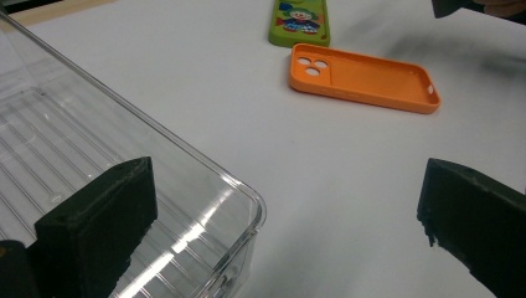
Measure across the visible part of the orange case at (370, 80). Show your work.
Physical size ≈ 15.5 cm
Edge pixels: (291, 65), (437, 93)
Size in the image = sqrt((437 - 291)^2 + (93 - 65)^2) = 149 px
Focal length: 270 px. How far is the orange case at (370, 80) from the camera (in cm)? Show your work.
Depth = focal length * physical size / size in the image = 270 * 15.5 / 149 = 28.1 cm
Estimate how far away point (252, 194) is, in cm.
11.1
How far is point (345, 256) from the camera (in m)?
0.17
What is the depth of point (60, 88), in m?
0.24
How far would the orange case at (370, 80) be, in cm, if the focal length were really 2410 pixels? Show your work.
Depth = focal length * physical size / size in the image = 2410 * 15.5 / 149 = 250.7 cm
